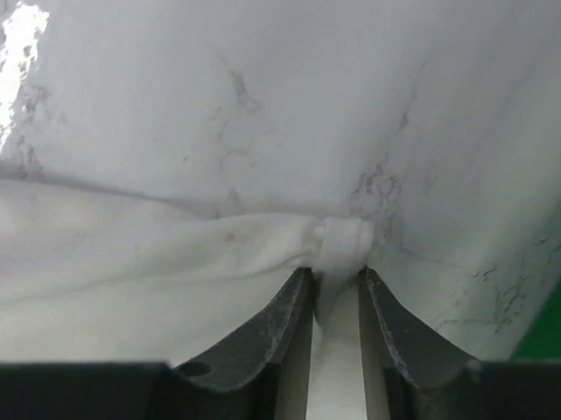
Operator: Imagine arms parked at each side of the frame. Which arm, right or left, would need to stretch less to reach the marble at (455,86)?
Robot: right
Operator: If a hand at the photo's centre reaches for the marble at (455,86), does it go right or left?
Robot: right
